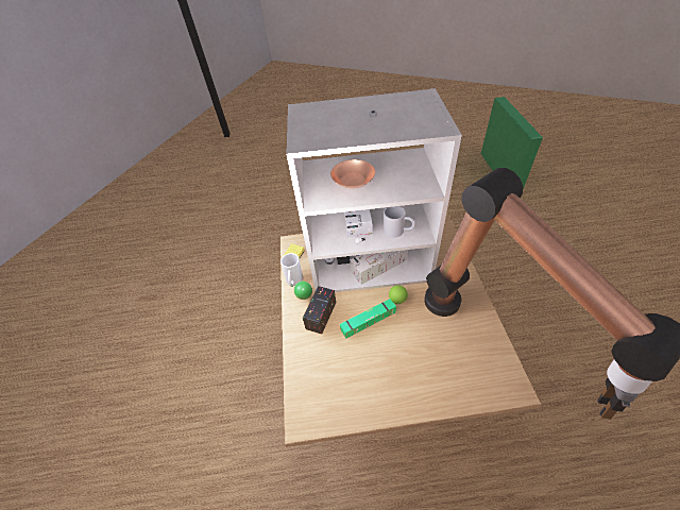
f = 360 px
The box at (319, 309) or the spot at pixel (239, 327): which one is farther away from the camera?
spot at pixel (239, 327)
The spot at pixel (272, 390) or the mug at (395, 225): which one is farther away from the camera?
spot at pixel (272, 390)
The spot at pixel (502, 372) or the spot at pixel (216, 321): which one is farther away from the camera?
spot at pixel (216, 321)
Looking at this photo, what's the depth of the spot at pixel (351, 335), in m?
1.20
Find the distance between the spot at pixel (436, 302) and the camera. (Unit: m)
1.23
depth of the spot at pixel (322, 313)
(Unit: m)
1.18
